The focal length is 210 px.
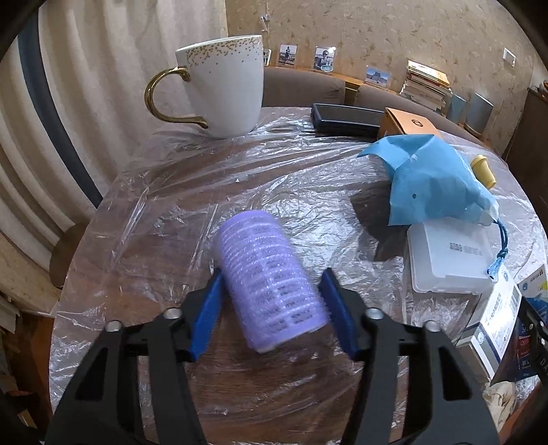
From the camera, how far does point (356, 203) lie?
6.23 inches

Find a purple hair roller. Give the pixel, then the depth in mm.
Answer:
[271,277], 97 mm

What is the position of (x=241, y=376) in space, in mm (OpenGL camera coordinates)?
(-16, -82, -90)

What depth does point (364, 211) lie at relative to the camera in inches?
6.02

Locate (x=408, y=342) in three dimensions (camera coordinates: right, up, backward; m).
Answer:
(0.052, -0.046, -0.058)

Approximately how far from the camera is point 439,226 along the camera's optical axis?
112 mm

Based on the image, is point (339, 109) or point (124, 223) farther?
point (339, 109)

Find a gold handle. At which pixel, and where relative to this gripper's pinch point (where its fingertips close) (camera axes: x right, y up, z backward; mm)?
(149,98), offset (-105, 143, -6)

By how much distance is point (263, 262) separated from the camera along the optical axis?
0.336ft

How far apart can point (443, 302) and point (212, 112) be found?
0.259 m

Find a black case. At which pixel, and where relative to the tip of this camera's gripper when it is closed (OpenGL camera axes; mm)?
(346, 116), offset (91, 163, -89)

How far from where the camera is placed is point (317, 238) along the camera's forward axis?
0.140 meters

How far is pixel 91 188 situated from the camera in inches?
31.05

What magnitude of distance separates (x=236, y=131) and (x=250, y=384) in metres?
0.225

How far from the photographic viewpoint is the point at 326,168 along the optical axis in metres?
0.184

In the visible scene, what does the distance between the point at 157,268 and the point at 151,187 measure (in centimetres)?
8.9

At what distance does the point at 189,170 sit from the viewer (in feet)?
0.616

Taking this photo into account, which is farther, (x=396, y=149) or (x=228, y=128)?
(x=228, y=128)

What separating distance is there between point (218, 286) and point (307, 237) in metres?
0.067

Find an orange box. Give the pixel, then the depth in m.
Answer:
(408, 125), 0.154 m

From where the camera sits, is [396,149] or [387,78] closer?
[396,149]

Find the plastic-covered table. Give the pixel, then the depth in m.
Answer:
[164,219], 0.153 m
